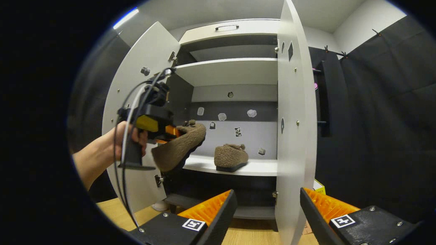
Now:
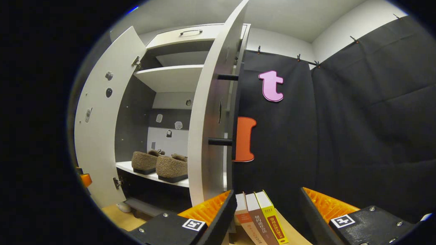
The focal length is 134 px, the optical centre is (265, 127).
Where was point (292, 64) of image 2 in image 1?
[321, 55]
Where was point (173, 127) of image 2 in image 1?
[216, 119]
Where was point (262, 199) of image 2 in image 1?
[312, 182]
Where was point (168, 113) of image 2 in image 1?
[209, 105]
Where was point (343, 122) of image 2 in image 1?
[374, 110]
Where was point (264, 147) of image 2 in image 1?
hidden
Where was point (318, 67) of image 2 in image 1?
[345, 57]
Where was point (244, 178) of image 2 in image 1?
hidden
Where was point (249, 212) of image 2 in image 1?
hidden
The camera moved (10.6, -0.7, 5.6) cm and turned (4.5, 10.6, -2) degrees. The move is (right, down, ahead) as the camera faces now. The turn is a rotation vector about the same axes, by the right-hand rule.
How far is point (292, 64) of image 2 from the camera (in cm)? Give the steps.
Match in image 1: (321, 55)
Lens distortion: too large to triangulate
Depth by eye ~ 103.8 cm
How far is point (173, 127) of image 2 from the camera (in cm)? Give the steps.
Match in image 1: (216, 119)
Lens distortion: too large to triangulate
Depth by eye ~ 67.8 cm
